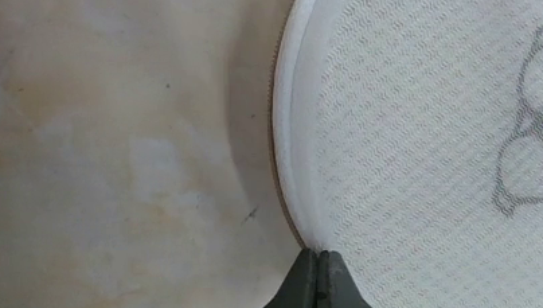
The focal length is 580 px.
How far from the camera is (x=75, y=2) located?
14.6 cm

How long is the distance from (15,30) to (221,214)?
0.221ft

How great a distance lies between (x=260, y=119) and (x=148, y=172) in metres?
0.032

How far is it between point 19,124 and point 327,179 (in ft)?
0.259

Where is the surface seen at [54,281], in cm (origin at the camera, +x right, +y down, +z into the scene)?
(-5.7, 3.4, 15.6)

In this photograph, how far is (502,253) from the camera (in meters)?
0.168

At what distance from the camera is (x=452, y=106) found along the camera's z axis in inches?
6.30

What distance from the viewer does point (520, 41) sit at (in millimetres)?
160

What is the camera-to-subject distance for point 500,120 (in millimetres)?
162

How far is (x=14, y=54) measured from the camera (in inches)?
5.76

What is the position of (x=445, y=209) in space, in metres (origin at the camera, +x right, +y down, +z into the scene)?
(0.050, 0.016, 0.164)

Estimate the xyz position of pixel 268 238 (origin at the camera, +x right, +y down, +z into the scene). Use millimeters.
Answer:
(-1, 24, 163)

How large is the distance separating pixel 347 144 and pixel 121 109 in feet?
0.195

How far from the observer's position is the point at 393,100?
0.517 feet

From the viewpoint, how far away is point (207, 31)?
0.152 metres

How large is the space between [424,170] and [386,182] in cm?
1.2

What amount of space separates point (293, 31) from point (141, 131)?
46mm

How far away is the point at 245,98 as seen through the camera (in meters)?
0.156
